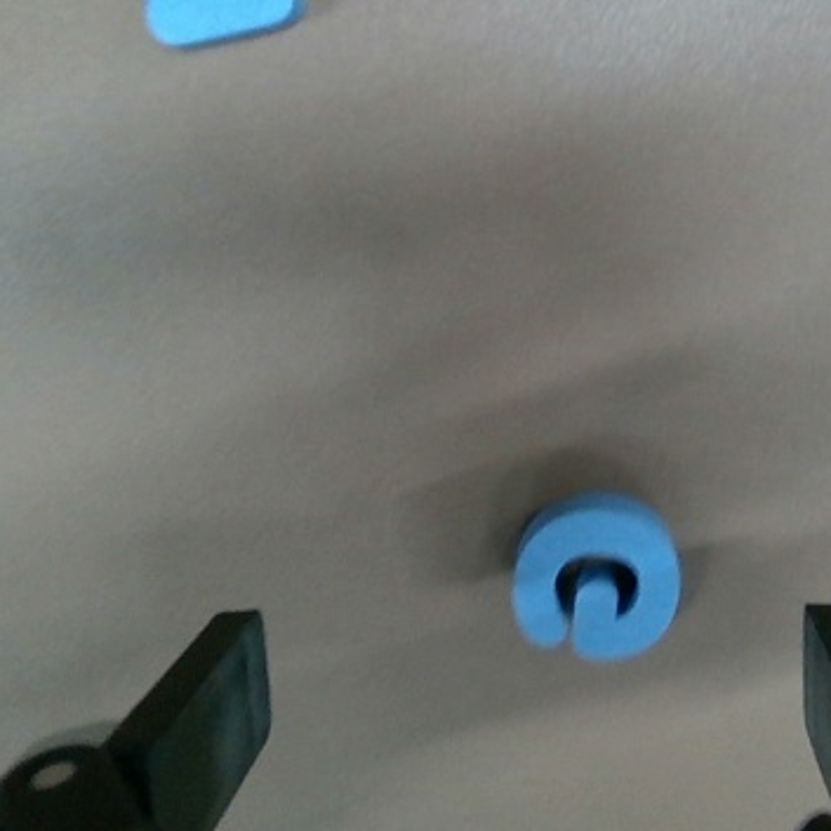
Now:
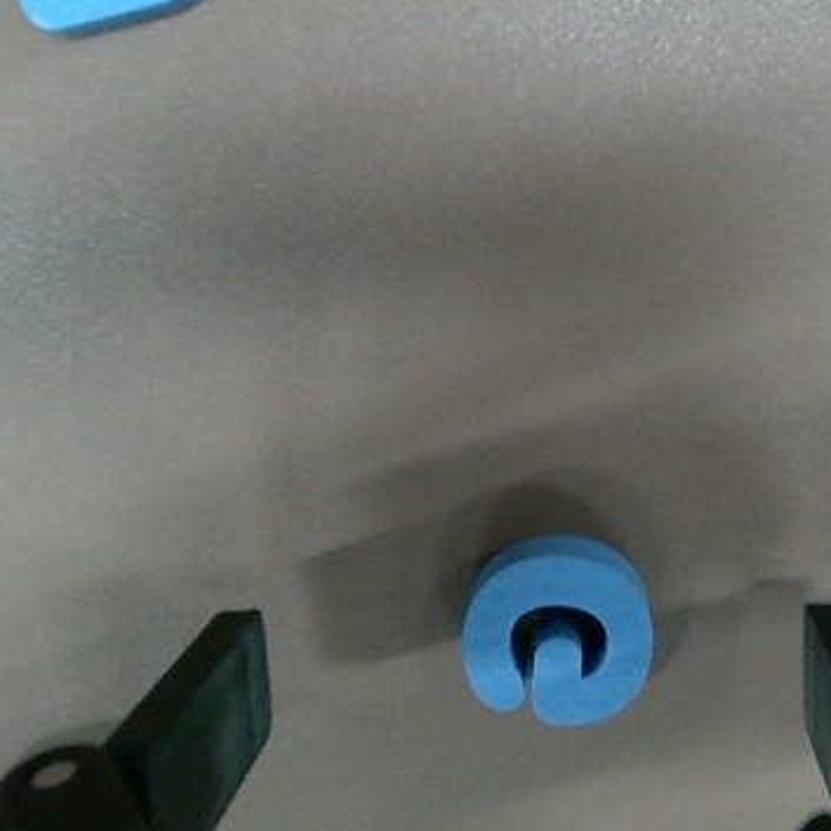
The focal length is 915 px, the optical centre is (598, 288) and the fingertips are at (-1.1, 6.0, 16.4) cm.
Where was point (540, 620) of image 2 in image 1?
[581, 567]
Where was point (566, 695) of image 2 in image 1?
[603, 633]
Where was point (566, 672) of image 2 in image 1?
[603, 612]
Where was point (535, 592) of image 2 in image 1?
[576, 542]
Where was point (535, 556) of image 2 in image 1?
[575, 511]
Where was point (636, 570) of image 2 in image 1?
[663, 524]
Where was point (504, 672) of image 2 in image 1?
[549, 613]
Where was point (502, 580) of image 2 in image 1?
[547, 533]
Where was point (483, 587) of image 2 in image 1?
[531, 539]
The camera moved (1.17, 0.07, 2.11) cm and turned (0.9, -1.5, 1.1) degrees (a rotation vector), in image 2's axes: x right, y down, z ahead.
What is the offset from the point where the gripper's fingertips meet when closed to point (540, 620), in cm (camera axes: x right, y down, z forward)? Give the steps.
In image 1: (581, 567)
Lens distortion: small
Without the rotation = (581, 567) rotated by (-0.9, 1.5, -1.1) degrees = (610, 583)
Parallax in x = 610 − 540 = 70 px
Pixels from centre = 610 − 598 = 12 px
Depth = (focal length × move right − pixels from centre × move ahead) / parallax = (915 × 1.17 − 12 × 2.11) / 70 = (1070.55 − 25.32) / 70 = 1045.23 / 70 = 14.9 cm
Right of the camera = (x − centre x) × depth / focal length = (540 − 598) × 14.9 / 915 = -0.9 cm
Down from the camera = (y − centre y) × depth / focal length = (620 − 288) × 14.9 / 915 = 5.4 cm
Offset = (right, down, depth) − fingertips = (-0.9, 5.4, 14.9) − (-1.1, 6.0, 16.4) = (0.2, -0.6, -1.5) cm
Between the fingers? yes
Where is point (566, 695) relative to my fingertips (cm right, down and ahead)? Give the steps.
In image 1: (603, 633)
Lens distortion: small
Without the rotation = (603, 633) rotated by (-0.9, 1.5, -1.1) degrees = (634, 649)
Parallax in x = 634 − 566 = 68 px
Pixels from centre = 634 − 598 = 36 px
Depth = (focal length × move right − pixels from centre × move ahead) / parallax = (915 × 1.17 − 36 × 2.11) / 68 = (1070.55 − 75.96) / 68 = 994.59 / 68 = 14.6 cm
Right of the camera = (x − centre x) × depth / focal length = (566 − 598) × 14.6 / 915 = -0.5 cm
Down from the camera = (y − centre y) × depth / focal length = (695 − 288) × 14.6 / 915 = 6.5 cm
Offset = (right, down, depth) − fingertips = (-0.5, 6.5, 14.6) − (-1.1, 6.0, 16.4) = (0.6, 0.5, -1.8) cm
Between the fingers? yes
